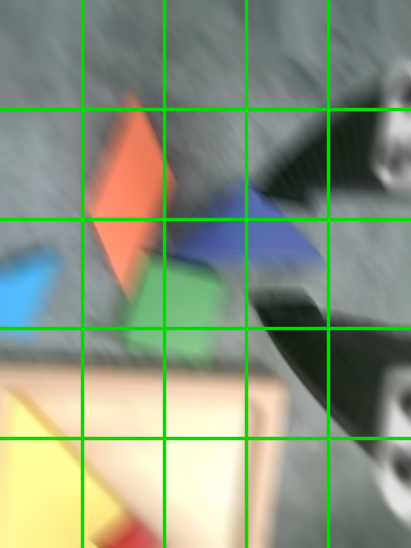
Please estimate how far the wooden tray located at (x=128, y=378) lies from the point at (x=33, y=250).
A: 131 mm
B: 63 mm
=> B
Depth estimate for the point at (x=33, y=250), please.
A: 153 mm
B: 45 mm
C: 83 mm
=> A
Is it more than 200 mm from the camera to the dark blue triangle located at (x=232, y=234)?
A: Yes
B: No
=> B
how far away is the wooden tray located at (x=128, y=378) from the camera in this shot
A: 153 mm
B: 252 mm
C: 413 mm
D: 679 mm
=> A
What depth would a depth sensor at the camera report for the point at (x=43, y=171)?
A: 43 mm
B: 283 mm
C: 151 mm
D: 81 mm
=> C
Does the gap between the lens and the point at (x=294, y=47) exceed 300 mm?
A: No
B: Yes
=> A
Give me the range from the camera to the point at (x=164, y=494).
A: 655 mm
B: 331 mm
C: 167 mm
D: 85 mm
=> C
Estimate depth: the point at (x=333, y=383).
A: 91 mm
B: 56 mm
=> A
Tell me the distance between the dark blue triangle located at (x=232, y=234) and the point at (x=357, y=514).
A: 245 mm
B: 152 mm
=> B
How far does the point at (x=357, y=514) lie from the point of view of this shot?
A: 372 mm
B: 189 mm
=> B
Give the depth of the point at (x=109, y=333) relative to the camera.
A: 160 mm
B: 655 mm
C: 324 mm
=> A
